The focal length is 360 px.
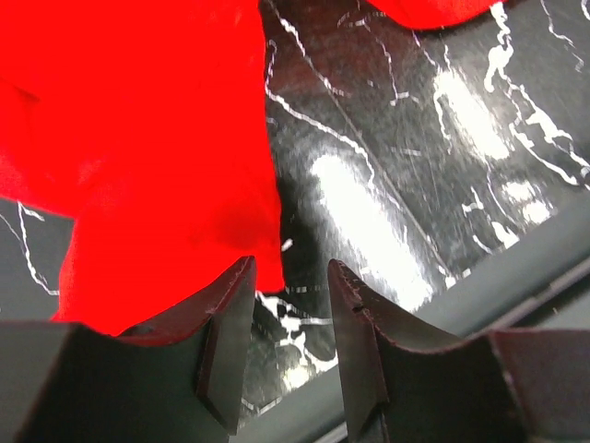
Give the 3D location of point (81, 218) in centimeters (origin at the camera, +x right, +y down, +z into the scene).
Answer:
(-8.6, -0.3, 14.3)

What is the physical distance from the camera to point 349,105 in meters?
0.17

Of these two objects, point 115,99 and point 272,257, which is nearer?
point 115,99

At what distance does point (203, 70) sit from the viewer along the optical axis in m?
0.15

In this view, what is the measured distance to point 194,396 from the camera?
66 mm

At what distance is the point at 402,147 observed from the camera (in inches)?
6.89

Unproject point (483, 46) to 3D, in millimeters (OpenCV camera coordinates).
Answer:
(91, -86, 172)

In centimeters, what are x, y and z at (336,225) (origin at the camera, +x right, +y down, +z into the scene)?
(2.0, 0.0, 17.7)

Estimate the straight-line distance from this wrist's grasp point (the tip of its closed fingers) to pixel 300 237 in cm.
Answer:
3.2

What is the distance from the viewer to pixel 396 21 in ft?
0.56

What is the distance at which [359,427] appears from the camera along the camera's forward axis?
82mm

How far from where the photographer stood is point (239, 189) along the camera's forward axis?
0.15 metres

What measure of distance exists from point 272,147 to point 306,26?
0.06 m

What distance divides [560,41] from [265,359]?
213mm

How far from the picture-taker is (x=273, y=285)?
0.17m

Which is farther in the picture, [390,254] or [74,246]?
[390,254]

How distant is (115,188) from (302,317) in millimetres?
104

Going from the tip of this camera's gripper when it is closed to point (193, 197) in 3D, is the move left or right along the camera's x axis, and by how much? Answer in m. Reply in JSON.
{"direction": "left", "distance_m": 0.041}

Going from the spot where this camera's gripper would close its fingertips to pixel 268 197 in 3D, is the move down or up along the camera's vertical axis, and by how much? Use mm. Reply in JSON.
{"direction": "up", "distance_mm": 32}

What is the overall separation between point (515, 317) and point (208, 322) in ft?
0.55

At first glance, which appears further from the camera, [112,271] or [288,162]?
[288,162]

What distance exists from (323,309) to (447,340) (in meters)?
0.11

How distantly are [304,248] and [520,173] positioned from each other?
4.46 inches

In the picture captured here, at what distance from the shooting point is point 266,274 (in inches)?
6.67

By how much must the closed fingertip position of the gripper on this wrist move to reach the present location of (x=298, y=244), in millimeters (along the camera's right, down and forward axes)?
(3, -10, 29)
